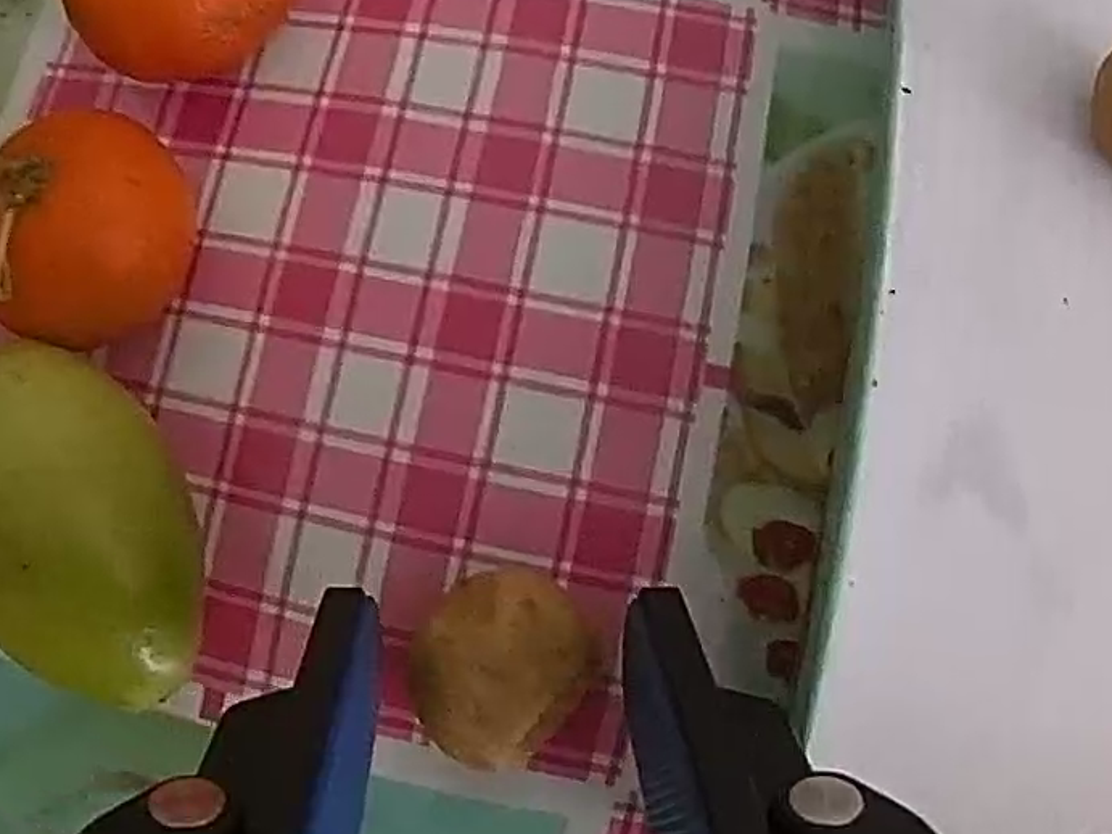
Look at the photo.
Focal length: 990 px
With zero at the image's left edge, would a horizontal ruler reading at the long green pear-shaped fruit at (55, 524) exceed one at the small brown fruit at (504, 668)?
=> no
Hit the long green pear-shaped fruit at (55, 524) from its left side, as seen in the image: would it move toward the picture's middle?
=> yes
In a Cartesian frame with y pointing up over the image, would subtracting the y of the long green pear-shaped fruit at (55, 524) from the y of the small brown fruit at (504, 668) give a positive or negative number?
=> negative
